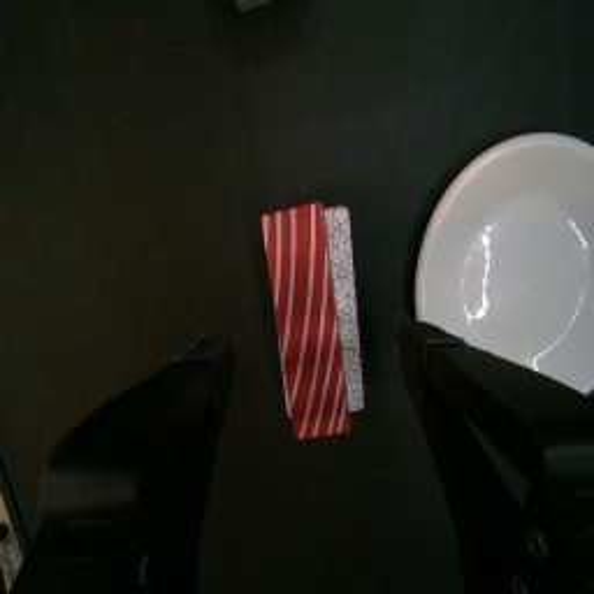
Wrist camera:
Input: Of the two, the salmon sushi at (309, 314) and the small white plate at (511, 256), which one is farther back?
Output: The small white plate, I'd say.
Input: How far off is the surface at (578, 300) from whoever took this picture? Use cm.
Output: 17.7 centimeters or so.
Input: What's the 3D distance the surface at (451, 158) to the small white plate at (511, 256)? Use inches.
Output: About 1.8 inches apart.
